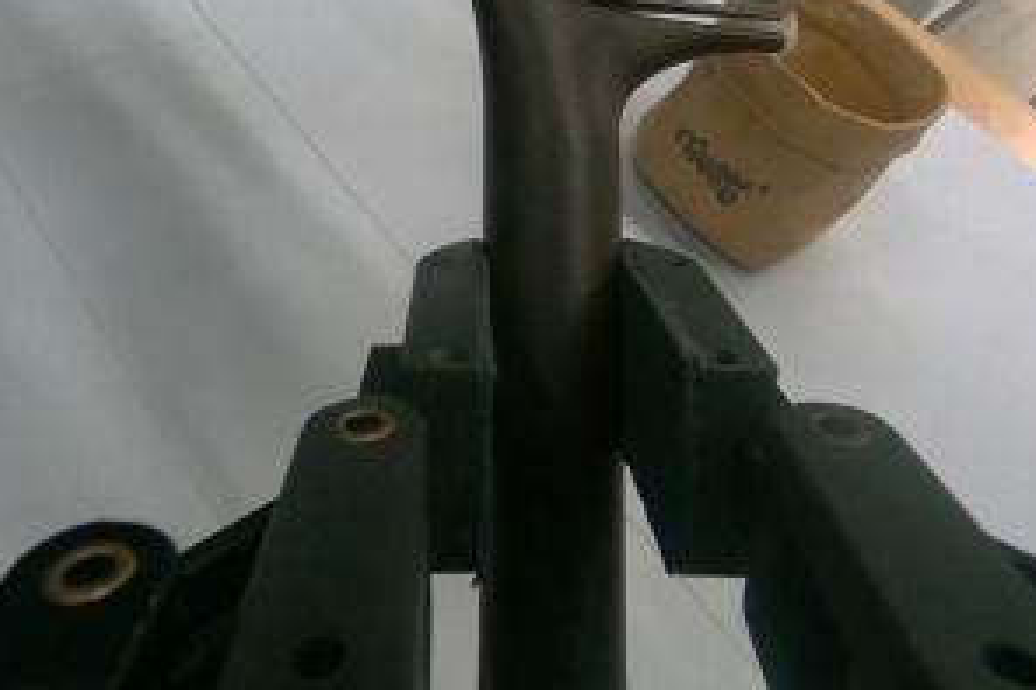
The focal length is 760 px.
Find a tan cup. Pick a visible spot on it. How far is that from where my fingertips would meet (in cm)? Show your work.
Where the fingertips would meet: pixel (541, 313), depth ≈ 11.2 cm
Tan cup: pixel (778, 131), depth ≈ 24.2 cm
Ahead = object depth − fingertip depth = 24.2 − 11.2 = 13.0 cm
Right of the fingertips ≈ 8.6 cm
Down from the fingertips ≈ -5.0 cm
Distance = √(ahead² + right² + down²) = √(13.0² + 8.6² + (-5.0)²) = 16.4 cm
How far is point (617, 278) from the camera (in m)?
0.089
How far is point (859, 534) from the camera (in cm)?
5.7
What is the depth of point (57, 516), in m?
0.187
